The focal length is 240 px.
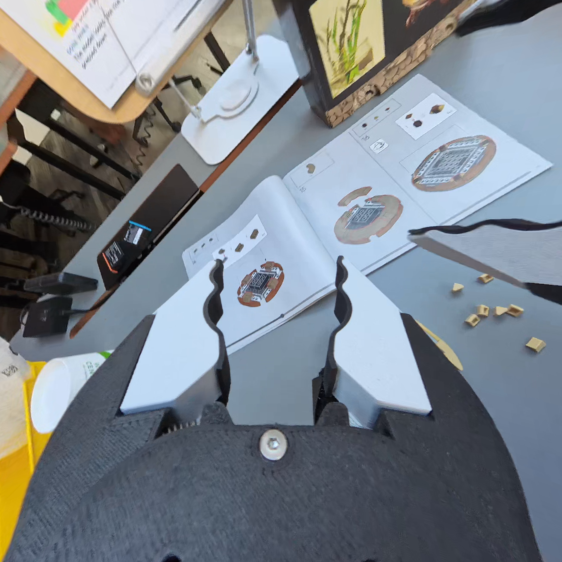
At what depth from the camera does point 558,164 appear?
0.656 ft

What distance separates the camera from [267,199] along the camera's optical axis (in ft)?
0.994

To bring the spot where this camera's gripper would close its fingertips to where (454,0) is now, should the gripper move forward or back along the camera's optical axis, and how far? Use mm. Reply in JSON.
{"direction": "forward", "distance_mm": 88}

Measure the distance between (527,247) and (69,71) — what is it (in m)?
0.399

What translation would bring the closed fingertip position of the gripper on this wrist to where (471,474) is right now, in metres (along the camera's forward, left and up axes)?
(-0.104, -0.040, -0.054)

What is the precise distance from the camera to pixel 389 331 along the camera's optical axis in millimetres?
83

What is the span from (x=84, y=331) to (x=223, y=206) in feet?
1.138

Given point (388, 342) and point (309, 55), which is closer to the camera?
point (388, 342)

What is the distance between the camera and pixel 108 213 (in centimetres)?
190.6

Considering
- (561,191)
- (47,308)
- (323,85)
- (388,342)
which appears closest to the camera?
(388,342)

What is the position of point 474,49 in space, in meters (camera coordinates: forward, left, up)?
(0.254, -0.209, 0.249)

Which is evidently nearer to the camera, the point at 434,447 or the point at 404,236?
the point at 434,447

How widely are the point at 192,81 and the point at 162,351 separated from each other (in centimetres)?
236.3

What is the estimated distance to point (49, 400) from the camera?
8.29 inches

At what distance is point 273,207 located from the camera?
298mm

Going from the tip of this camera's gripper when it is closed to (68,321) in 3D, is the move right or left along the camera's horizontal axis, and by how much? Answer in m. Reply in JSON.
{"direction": "left", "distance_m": 0.414}

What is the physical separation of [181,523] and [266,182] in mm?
317

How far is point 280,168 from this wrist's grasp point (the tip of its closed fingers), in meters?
0.226

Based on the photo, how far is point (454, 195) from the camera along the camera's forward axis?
228mm

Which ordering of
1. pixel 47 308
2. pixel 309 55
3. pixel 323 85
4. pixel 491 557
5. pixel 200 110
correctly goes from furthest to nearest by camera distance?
1. pixel 47 308
2. pixel 200 110
3. pixel 323 85
4. pixel 309 55
5. pixel 491 557

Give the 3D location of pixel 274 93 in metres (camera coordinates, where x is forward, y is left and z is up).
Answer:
(0.367, 0.010, 0.292)

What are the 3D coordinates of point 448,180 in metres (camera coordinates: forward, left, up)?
(0.234, -0.166, 0.100)

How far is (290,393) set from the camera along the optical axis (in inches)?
9.72

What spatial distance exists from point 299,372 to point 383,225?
0.586 ft

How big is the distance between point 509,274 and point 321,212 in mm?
215

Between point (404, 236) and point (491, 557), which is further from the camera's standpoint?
point (404, 236)

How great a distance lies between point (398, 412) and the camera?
0.060 meters
